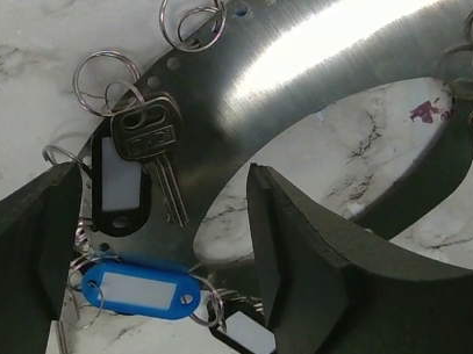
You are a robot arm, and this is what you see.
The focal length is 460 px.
Picture-wise, does getting the silver key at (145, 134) to the blue tag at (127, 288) require moving it down or up?
1: up
2: down
Answer: 2
Is the blue tag to the left or right of the gripper in the image?
1: right
2: left
Answer: 2
If we moved the silver key instead of the camera, which way sideways would it need to go to be horizontally centred in the photo?
1: left
2: right
Answer: 2
